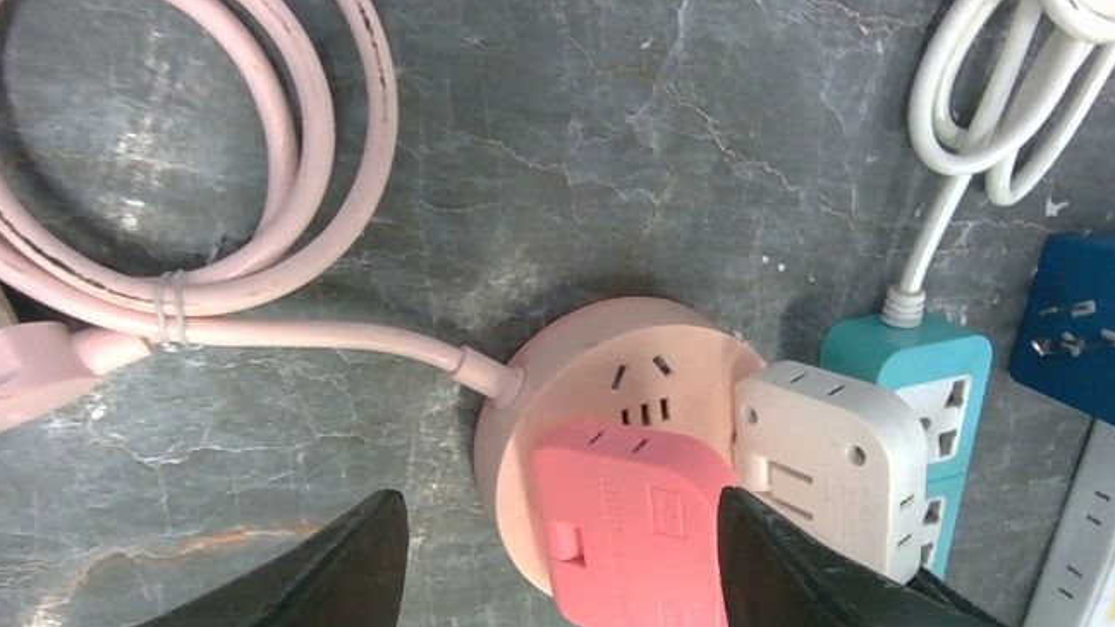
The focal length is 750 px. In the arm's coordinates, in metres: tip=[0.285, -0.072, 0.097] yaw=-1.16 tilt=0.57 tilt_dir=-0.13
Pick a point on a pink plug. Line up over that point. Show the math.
Pink plug: at (629, 481)
Where the gripper would land: (481, 384)
Gap right in the image ≈ 0.026 m
Gap up in the image ≈ -0.013 m
Image right, in the arm's axes = (cos(yaw), sin(yaw)) = (cos(-1.16), sin(-1.16)) = (0.399, -0.917)
Image up, in the arm's axes = (-sin(yaw), cos(yaw)) = (0.917, 0.399)
Move = gap right · image right + gap up · image up = 0.026 · (0.399, -0.917) + (-0.013) · (0.917, 0.399) = (-0.002, -0.029) m
New position = tip + move = (0.285, -0.072) + (-0.002, -0.029) = (0.283, -0.101) m
Length of the move = √((-0.002)² + (-0.029)²) = 0.029 m
Lined up before moving (within 0.02 m)? 0.029 ≥ 0.02, so no
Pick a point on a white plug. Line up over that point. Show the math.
White plug: at (832, 435)
Where the gripper would land: (481, 384)
Gap right in the image ≈ 0.081 m
Gap up in the image ≈ -0.007 m
Image right, in the arm's axes = (cos(yaw), sin(yaw)) = (cos(-1.16), sin(-1.16)) = (0.399, -0.917)
Image up, in the arm's axes = (-sin(yaw), cos(yaw)) = (0.917, 0.399)
Move = gap right · image right + gap up · image up = 0.081 · (0.399, -0.917) + (-0.007) · (0.917, 0.399) = (0.026, -0.077) m
New position = tip + move = (0.285, -0.072) + (0.026, -0.077) = (0.311, -0.149) m
Length of the move = √(0.026² + (-0.077)²) = 0.081 m
Lined up before moving (within 0.02 m)? 0.081 ≥ 0.02, so no
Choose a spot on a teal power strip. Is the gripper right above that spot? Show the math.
Teal power strip: at (928, 361)
Where the gripper would land: (481, 384)
Gap right in the image ≈ 0.148 m
Gap up in the image ≈ -0.007 m (measured in the arm's xy plane; from this camera angle, the point appears above the landing spot)
Image right, in the arm's axes = (cos(yaw), sin(yaw)) = (cos(-1.16), sin(-1.16)) = (0.399, -0.917)
Image up, in the arm's axes = (-sin(yaw), cos(yaw)) = (0.917, 0.399)
Move = gap right · image right + gap up · image up = 0.148 · (0.399, -0.917) + (-0.007) · (0.917, 0.399) = (0.053, -0.139) m
New position = tip + move = (0.285, -0.072) + (0.053, -0.139) = (0.338, -0.211) m
Length of the move = √(0.053² + (-0.139)²) = 0.149 m
Lined up (within 0.02 m)? 0.149 ≥ 0.02, so no
